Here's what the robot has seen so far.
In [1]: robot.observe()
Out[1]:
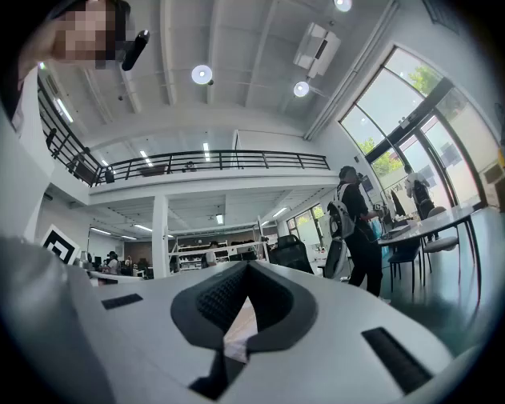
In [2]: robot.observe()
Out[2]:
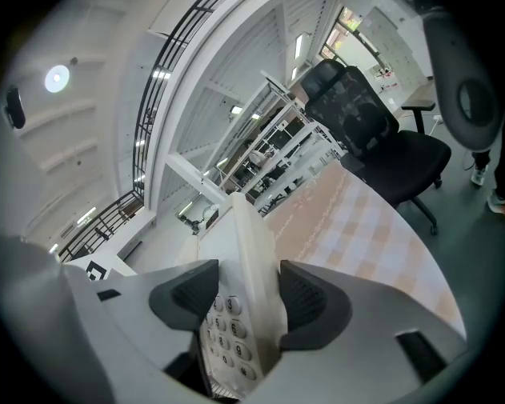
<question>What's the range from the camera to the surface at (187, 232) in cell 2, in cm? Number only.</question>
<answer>434</answer>
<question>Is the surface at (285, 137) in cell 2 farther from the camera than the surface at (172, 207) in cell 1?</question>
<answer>No.</answer>
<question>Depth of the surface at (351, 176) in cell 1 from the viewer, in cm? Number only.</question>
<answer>114</answer>
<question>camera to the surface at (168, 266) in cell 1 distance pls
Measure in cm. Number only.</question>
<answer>186</answer>
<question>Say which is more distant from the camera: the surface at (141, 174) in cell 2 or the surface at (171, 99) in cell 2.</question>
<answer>surface at (141, 174) in cell 2</answer>
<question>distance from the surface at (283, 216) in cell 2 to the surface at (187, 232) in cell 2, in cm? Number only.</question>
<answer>485</answer>
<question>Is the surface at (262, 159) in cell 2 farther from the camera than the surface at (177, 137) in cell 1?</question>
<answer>No.</answer>
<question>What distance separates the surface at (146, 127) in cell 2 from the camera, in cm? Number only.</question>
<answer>185</answer>
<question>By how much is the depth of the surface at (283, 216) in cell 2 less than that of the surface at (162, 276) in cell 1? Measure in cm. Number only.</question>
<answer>114</answer>
